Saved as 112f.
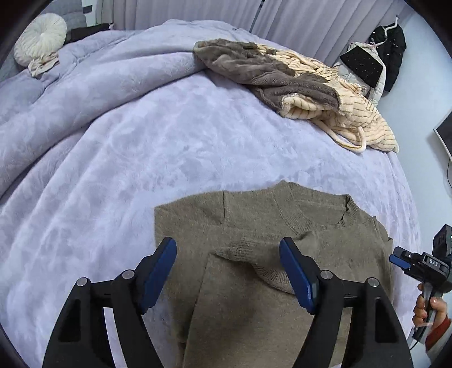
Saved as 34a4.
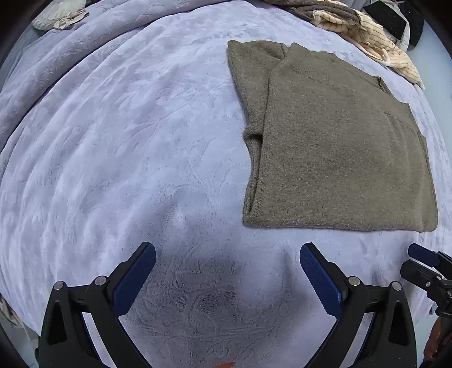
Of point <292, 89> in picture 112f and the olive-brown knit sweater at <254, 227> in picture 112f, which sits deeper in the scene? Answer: Point <292, 89> in picture 112f, I'd say.
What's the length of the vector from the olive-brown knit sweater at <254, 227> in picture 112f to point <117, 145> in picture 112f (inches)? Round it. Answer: ~9 in
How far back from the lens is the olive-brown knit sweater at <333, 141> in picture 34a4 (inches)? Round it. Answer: Approximately 6 in.
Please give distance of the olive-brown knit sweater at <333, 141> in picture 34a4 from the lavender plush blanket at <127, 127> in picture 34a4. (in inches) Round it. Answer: I get 9 in.
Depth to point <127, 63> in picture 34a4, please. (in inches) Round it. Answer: It's 7 in away.
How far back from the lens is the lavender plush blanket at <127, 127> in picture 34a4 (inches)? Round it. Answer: Its depth is about 6 in.
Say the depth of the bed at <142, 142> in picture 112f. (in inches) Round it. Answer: 9 in or so.
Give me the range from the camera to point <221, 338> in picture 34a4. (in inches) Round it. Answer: Around 4 in.
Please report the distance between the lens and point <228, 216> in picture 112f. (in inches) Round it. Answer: Maybe 9 in.
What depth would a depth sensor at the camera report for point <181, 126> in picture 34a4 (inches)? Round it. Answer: I'd estimate 6 in.
